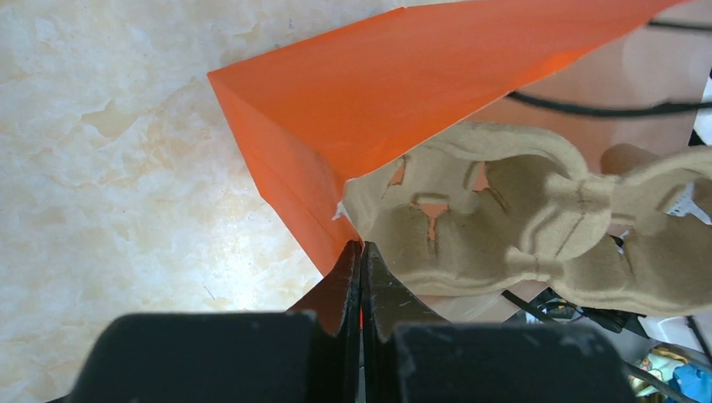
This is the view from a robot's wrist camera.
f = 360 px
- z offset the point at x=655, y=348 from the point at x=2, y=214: 0.38m
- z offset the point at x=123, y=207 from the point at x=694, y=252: 0.14m
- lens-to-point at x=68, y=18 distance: 0.29m
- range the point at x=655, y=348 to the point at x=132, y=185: 0.89m
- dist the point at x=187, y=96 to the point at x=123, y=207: 0.12m
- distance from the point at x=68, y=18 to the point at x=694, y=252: 0.47m
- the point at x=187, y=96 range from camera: 0.34m
